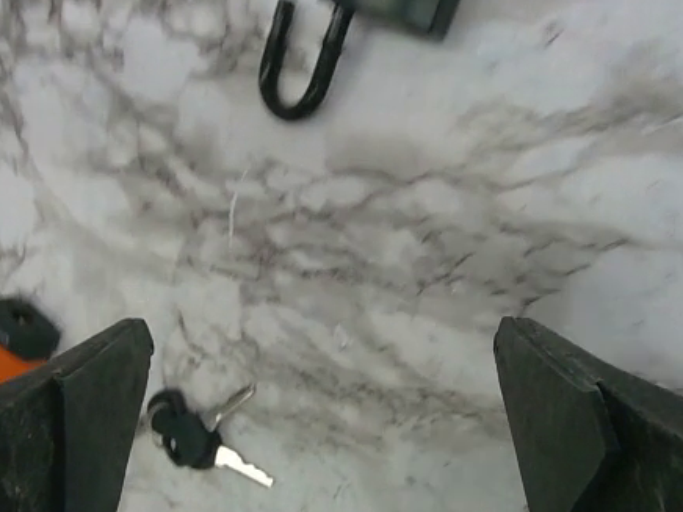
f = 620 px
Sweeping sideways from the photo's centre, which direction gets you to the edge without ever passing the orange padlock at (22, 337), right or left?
right
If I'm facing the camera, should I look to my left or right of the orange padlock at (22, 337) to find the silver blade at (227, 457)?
left
